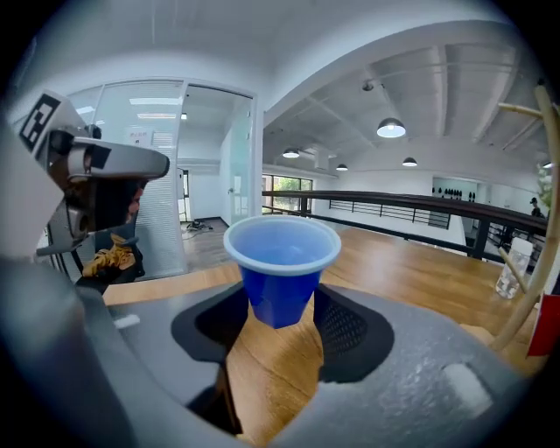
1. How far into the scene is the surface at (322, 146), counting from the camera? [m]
~4.153 m.
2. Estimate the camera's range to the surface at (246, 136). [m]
~1.623 m.
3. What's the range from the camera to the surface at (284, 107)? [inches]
~56.8 in.
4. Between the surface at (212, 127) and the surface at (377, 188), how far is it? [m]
~7.110 m.
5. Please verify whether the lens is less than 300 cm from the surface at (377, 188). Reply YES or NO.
NO.
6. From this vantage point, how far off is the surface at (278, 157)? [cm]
~482.8 cm.
